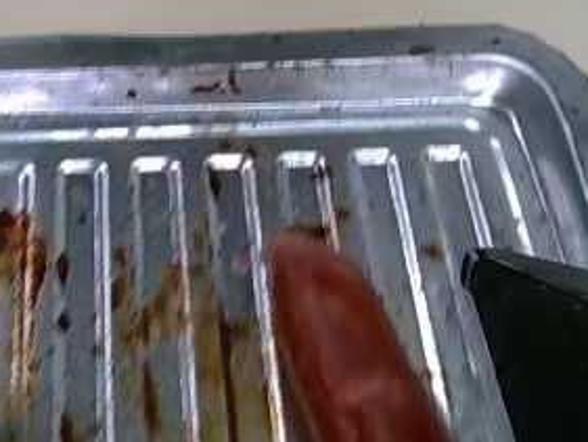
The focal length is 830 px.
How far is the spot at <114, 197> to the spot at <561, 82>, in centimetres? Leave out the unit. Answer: 8.5
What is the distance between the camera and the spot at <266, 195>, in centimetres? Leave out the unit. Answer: 14.5
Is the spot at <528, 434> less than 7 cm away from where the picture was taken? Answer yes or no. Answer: no
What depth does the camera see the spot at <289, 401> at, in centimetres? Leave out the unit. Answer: 12.8
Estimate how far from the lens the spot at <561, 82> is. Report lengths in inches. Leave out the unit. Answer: 6.4
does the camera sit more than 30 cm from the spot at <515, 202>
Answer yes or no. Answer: no
